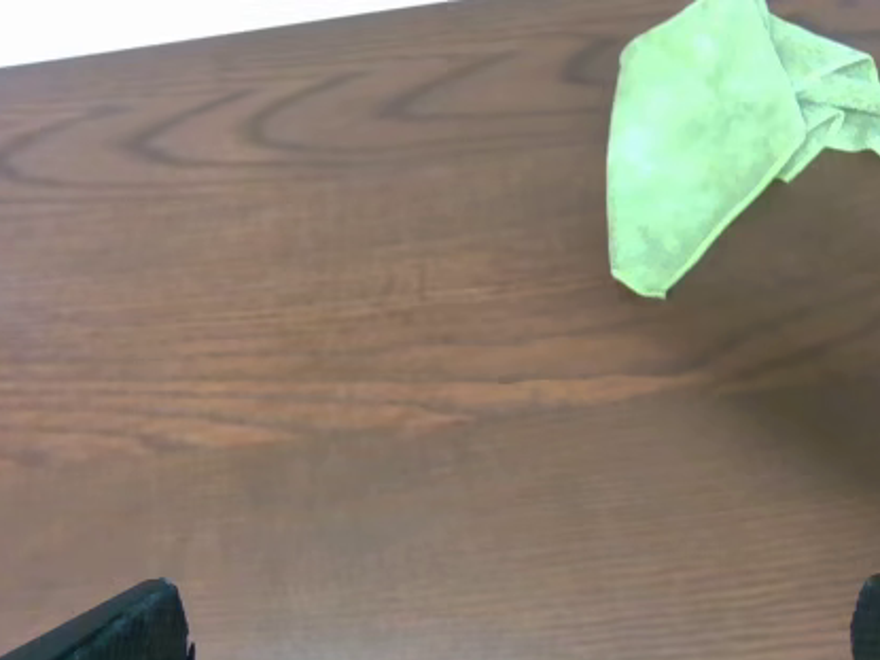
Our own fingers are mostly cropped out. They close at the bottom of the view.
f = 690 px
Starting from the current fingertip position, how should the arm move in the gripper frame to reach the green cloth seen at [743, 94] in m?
0.143 m right, 0.055 m up and 0.392 m forward
